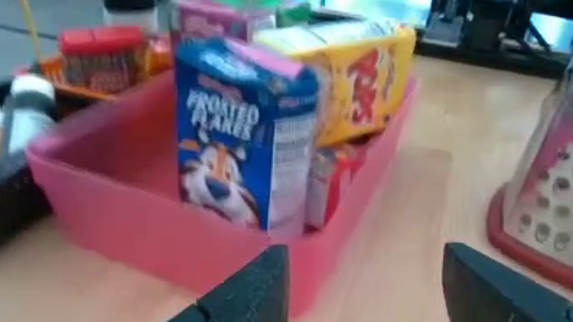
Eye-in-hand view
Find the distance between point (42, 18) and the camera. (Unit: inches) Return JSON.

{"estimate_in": 125.3}

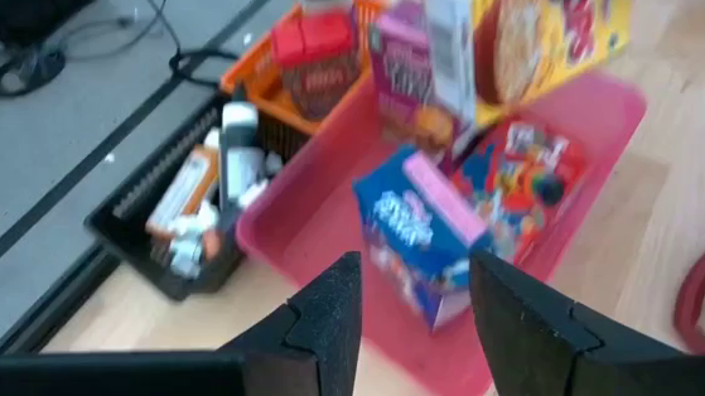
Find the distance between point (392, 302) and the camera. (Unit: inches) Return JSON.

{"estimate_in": 11.9}

